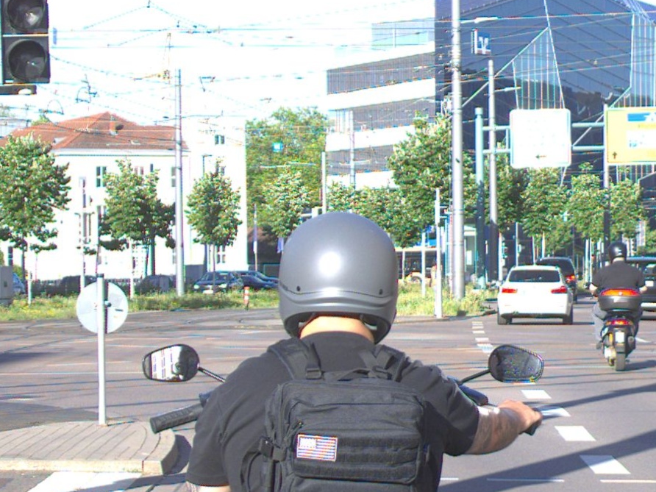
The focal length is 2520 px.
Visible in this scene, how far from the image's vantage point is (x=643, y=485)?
16.9 metres

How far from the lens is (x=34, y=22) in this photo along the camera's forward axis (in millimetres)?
13876

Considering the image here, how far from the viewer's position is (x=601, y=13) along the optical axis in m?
43.1

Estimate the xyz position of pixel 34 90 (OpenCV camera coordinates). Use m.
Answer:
(-1.63, -0.86, 14.11)

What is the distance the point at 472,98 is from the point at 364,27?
32.1 metres

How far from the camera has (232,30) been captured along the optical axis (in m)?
44.2

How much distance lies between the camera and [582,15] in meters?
43.3

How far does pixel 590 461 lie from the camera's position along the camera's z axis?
18.7 meters

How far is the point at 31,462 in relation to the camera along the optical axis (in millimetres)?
17160

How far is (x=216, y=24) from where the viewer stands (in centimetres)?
4773

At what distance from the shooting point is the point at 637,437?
21.1 metres

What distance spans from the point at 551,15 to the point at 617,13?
115cm

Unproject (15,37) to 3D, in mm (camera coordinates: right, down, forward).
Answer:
(-1701, -1126, 13830)

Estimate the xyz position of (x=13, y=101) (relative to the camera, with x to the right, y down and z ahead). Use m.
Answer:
(-1.75, -0.80, 14.13)
